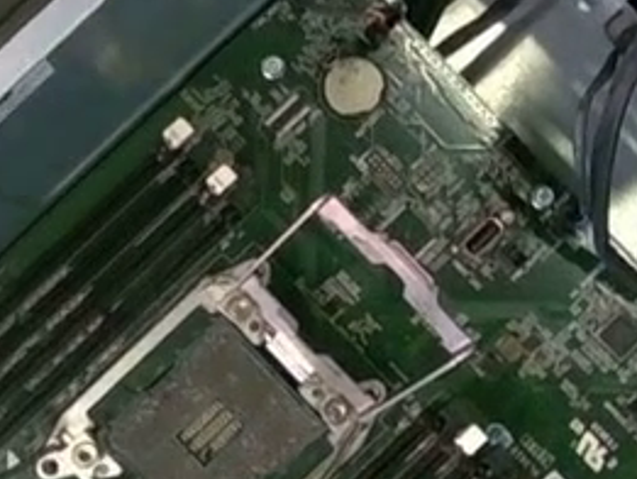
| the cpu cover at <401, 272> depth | 32.2 centimetres |
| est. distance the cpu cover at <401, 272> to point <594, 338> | 7.0 centimetres |
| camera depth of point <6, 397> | 31.4 centimetres |
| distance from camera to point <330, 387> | 31.8 centimetres |
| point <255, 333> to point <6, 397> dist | 8.5 centimetres |
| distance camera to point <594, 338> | 33.4 centimetres |
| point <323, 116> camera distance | 33.0 centimetres |
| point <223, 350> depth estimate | 31.9 centimetres |
